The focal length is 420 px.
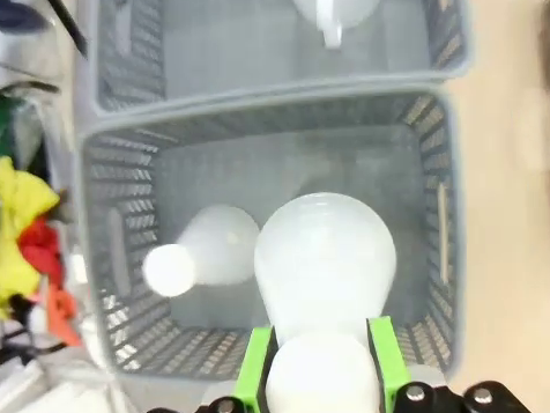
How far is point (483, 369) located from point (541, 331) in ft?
0.253

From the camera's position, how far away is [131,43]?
1.241 feet

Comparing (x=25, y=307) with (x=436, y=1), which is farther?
(x=25, y=307)

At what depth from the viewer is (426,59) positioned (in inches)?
15.01

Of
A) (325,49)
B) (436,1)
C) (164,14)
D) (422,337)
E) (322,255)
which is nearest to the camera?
(322,255)

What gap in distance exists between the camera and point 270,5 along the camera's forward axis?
412 millimetres

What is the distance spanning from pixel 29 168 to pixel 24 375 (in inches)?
35.14

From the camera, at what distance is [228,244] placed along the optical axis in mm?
375

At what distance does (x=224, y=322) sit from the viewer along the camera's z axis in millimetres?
447

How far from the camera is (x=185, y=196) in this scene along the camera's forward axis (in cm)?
44.8

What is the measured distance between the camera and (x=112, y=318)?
36.1 cm

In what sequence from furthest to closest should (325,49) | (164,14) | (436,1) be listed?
1. (164,14)
2. (325,49)
3. (436,1)

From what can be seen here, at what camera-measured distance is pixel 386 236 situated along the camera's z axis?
0.222m

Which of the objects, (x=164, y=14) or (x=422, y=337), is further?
(x=164, y=14)

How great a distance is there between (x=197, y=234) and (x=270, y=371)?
9.43 inches

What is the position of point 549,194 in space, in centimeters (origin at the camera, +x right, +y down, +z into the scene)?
(28.1, -1.6, 36.7)

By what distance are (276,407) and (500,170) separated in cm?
35.6

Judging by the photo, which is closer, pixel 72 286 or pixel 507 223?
pixel 507 223

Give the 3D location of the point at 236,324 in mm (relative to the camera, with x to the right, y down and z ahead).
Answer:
(-43, 128, 445)

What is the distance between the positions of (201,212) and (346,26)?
0.234 m

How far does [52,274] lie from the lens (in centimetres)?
129.5

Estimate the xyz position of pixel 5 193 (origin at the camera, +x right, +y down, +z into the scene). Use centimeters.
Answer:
(-96.4, -5.9, 128.5)

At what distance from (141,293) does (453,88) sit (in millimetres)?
379
